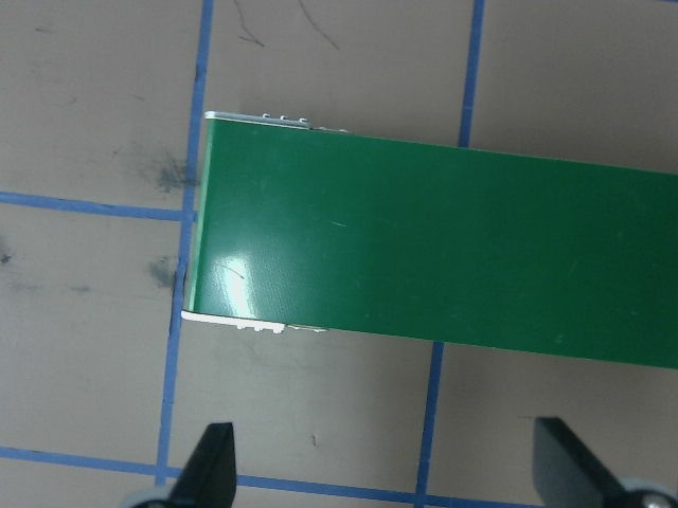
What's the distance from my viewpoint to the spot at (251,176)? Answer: 14.6 inches
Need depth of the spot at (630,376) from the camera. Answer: 17.6 inches
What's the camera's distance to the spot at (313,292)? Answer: 14.7 inches
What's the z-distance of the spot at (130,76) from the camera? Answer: 17.5 inches
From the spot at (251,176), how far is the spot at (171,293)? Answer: 6.0 inches
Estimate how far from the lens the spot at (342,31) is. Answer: 17.3 inches
